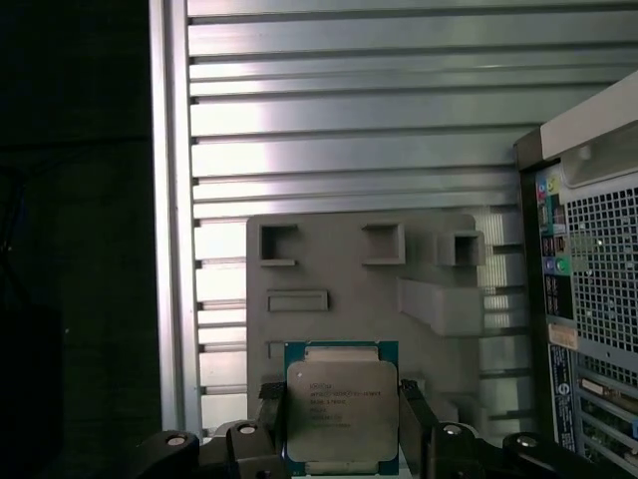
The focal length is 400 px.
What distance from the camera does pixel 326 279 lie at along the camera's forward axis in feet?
1.219

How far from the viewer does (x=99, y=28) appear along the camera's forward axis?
4.009ft

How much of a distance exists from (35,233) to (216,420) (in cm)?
114.9

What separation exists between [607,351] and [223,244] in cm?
32.7

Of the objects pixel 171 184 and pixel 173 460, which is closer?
pixel 173 460

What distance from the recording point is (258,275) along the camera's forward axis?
1.216ft

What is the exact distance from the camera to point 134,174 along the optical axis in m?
1.211

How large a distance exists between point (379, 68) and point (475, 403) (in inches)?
12.82

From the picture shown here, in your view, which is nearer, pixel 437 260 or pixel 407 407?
pixel 407 407

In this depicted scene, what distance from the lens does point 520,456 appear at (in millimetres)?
102

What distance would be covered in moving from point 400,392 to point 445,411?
0.763 ft

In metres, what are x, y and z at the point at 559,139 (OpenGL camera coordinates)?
(0.191, 0.082, -0.308)

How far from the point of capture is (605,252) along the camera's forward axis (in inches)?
11.28

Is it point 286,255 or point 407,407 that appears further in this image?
point 286,255

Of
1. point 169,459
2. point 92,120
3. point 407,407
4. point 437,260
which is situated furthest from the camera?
point 92,120

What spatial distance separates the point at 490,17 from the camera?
1.278ft

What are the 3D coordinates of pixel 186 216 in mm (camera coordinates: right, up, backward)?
(-124, 26, -379)

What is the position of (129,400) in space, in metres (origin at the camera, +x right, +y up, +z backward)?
(-0.564, -0.472, -1.178)

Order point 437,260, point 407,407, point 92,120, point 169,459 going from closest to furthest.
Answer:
point 169,459 < point 407,407 < point 437,260 < point 92,120

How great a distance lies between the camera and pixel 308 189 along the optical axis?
38.2cm

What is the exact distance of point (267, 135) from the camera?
384 millimetres

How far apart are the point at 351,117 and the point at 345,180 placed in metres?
0.062

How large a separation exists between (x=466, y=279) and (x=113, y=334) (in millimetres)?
1135
